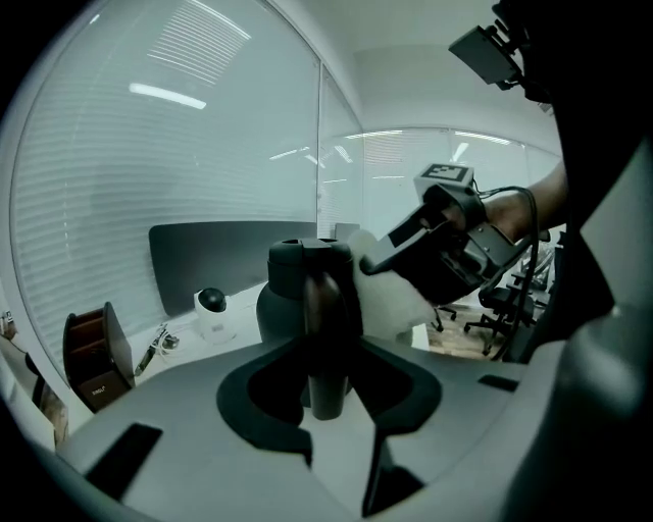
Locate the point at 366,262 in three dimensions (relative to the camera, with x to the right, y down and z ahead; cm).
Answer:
(4.2, 0.0, 15.7)

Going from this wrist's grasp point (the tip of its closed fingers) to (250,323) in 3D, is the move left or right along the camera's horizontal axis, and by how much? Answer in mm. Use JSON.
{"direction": "left", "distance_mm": 199}

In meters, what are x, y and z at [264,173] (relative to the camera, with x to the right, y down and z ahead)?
(-0.260, -0.376, 0.576)

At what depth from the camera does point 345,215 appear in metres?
1.409

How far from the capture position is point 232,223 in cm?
44.9

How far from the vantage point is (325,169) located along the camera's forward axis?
39.71 inches

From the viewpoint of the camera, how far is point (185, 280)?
0.336 m

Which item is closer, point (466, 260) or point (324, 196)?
point (466, 260)

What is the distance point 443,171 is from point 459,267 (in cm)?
11.7

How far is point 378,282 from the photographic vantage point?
0.447 feet

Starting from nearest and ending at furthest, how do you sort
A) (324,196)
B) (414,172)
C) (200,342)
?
(200,342) < (324,196) < (414,172)

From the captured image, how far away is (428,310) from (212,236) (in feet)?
1.717

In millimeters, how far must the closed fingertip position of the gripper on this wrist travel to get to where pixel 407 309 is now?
59

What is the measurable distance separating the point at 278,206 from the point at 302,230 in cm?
18.7

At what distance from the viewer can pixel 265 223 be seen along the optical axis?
1.897 ft

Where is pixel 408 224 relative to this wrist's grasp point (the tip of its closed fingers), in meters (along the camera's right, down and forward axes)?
(0.075, -0.091, 0.033)

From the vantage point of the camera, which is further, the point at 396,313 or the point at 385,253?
the point at 385,253

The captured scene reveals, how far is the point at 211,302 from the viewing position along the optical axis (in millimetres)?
270

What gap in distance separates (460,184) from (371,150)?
2192 mm

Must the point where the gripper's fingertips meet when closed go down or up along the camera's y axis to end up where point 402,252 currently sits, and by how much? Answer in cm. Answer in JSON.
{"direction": "up", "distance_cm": 6.3}

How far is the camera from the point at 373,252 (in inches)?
6.17

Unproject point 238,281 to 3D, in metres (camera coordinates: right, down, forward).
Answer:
(-0.311, 0.070, 0.500)

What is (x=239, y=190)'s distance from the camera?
0.490m

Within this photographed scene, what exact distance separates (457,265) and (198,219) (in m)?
0.599

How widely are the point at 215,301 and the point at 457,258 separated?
1.324ft

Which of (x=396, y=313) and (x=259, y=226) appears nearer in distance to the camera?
(x=396, y=313)

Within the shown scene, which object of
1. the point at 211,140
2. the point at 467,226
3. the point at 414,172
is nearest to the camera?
the point at 467,226
